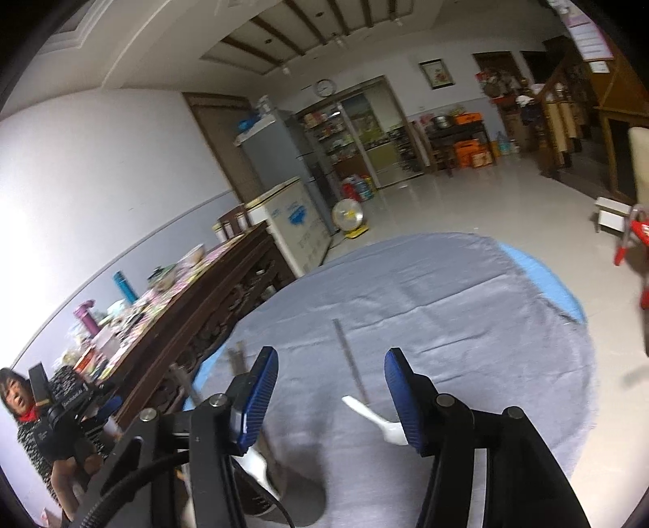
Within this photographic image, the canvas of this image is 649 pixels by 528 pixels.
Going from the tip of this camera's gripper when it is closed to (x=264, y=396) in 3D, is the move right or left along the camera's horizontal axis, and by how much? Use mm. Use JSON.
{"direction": "left", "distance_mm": 27}

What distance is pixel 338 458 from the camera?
27.9 cm

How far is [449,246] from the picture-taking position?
592 mm

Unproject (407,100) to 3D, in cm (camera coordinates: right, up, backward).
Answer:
(136.6, 320.5, -328.4)

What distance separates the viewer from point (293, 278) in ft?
3.917

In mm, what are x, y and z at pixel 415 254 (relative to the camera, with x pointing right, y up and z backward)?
(234, 86, -638)

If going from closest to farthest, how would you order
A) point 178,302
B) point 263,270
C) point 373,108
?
point 178,302 < point 263,270 < point 373,108

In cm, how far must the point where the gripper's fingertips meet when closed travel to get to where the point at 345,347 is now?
34.9

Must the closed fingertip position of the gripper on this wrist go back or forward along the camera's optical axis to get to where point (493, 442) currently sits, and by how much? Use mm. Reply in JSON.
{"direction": "back", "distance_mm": 71}

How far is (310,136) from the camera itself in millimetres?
3314

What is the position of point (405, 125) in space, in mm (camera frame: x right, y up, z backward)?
(1350, 2840, -3595)

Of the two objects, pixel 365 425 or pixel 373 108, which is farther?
pixel 373 108

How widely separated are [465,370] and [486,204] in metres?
2.418

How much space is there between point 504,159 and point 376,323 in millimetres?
4334

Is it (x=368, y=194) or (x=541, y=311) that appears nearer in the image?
(x=541, y=311)

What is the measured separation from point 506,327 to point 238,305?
0.791 metres

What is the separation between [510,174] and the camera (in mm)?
2381

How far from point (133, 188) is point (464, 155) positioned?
4.292m

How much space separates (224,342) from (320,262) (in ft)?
5.959

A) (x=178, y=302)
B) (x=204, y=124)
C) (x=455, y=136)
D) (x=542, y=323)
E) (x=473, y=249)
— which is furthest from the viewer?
(x=455, y=136)

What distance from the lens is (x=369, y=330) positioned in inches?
18.75

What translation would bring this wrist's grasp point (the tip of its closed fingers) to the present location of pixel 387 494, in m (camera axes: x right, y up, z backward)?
(0.068, -0.205, -0.079)

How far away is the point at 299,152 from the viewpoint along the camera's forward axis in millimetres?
2657

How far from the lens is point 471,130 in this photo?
2.776 metres

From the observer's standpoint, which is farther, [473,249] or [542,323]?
[473,249]

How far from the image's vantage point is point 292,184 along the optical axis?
2.352m

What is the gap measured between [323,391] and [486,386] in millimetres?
260
